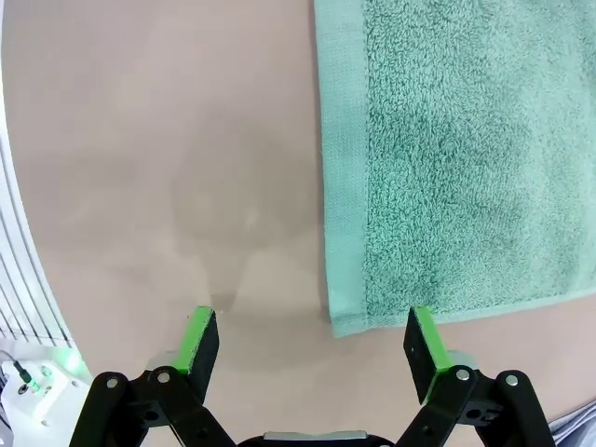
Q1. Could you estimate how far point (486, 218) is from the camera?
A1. 13.7 cm

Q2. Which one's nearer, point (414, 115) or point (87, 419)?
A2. point (87, 419)

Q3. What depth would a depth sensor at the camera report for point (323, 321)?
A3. 15.7 cm

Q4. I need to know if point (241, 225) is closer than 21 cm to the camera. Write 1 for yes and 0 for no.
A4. 1

